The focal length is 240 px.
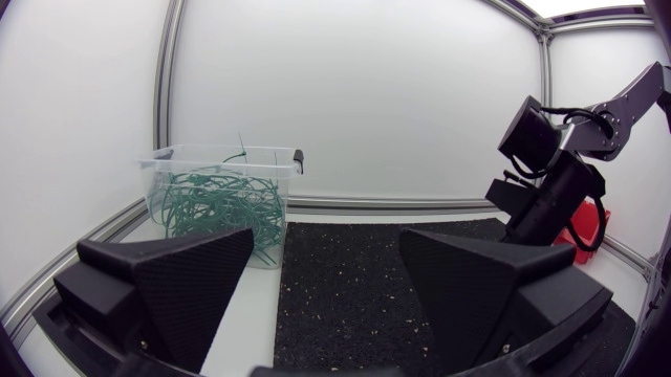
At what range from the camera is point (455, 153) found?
66.1 centimetres

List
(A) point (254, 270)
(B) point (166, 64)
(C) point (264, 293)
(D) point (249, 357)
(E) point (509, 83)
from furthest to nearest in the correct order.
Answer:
(E) point (509, 83) → (B) point (166, 64) → (A) point (254, 270) → (C) point (264, 293) → (D) point (249, 357)

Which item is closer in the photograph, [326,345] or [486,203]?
[326,345]

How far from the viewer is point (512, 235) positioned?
0.182m

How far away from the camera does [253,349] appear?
0.198 metres

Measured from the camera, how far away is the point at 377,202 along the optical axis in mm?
619

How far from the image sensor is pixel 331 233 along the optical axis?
48.2cm

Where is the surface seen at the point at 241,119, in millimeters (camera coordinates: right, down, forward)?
(-219, -133, 583)

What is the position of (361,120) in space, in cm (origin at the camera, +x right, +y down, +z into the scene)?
(9.4, -13.2, 61.3)

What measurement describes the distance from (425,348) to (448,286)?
22.0cm

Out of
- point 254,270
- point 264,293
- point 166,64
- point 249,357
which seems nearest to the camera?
point 249,357

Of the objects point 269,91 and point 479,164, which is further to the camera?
point 479,164

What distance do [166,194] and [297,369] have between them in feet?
1.009

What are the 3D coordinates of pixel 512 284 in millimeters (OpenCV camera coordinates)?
(43, 26, 37)

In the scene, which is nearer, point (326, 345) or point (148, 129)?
point (326, 345)

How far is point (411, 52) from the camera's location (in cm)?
58.0

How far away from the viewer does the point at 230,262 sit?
83 millimetres

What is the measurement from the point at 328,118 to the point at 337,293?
43.3 centimetres

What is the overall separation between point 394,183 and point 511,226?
475mm

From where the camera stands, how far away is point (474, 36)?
0.577 meters

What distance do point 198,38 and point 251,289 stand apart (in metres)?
0.630

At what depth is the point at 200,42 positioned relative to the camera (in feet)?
1.705

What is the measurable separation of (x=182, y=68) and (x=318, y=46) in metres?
0.380
